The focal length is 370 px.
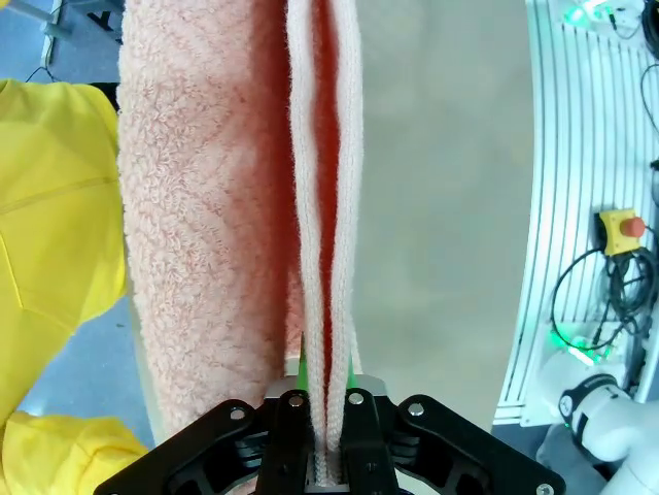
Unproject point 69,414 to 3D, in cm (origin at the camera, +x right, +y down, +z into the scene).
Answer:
(-153.5, 94.8, 168.8)

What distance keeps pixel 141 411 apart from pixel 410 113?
185.4 centimetres

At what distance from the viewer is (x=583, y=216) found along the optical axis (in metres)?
0.600

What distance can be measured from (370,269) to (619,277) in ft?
1.728

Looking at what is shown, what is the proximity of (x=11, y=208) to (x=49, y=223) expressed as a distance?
0.194 ft

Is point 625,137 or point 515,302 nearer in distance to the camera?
point 515,302

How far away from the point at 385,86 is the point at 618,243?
50.7 cm

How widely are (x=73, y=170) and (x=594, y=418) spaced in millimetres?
854

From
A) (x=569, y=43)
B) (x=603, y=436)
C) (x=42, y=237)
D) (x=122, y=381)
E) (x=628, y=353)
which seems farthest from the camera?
(x=122, y=381)

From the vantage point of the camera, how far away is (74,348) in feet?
5.205

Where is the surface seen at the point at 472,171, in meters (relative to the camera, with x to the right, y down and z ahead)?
(0.191, -0.109, 0.467)

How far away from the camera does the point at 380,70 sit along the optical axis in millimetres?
450

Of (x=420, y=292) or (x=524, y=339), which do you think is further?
(x=524, y=339)

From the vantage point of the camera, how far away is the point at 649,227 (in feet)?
1.933

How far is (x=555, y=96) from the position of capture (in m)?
0.562

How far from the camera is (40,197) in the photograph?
13.38 inches

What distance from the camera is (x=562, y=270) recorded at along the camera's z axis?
2.042 ft

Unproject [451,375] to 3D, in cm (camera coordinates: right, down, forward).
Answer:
(18.5, 18.5, 52.5)

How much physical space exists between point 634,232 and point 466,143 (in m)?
0.370

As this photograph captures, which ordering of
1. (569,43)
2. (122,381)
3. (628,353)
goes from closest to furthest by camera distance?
(569,43), (628,353), (122,381)

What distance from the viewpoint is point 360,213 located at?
0.488 m

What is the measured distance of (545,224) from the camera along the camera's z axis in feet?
2.002

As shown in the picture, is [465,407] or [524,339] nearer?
[465,407]
